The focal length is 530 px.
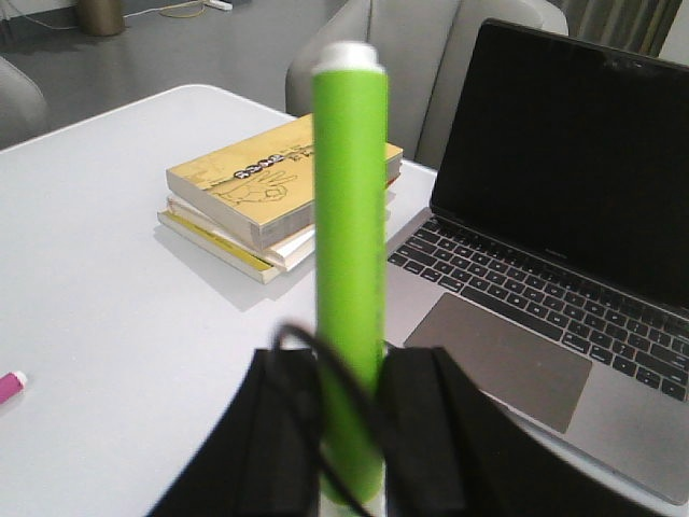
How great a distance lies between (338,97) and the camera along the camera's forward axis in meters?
0.095

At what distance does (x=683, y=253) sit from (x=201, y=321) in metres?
0.441

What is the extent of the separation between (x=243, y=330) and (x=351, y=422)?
14.43 inches

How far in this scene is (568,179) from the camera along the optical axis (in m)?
0.523

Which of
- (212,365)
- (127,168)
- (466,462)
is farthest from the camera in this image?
(127,168)

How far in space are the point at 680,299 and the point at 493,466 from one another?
52.8cm

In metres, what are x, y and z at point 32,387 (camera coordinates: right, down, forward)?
(-0.232, 0.106, 0.403)

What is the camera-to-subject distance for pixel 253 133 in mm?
749

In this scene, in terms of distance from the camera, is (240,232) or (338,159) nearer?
(338,159)

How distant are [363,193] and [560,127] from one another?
18.54 inches

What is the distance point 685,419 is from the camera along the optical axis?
0.411 meters

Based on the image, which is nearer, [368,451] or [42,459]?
[368,451]

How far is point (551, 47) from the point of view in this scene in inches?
19.33

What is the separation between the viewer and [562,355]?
452 mm

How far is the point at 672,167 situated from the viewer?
1.548 feet

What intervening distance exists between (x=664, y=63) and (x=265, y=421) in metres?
0.496

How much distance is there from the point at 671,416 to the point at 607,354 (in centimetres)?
6.5

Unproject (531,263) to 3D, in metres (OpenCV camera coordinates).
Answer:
(0.196, 0.018, 0.549)

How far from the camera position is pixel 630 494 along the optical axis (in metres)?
0.370

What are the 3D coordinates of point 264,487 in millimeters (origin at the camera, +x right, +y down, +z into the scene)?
(-11, 34, 75)

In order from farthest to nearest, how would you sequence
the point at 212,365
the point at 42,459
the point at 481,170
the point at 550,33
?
1. the point at 481,170
2. the point at 550,33
3. the point at 212,365
4. the point at 42,459

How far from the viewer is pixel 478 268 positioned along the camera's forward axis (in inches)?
21.05

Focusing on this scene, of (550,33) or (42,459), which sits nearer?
(42,459)
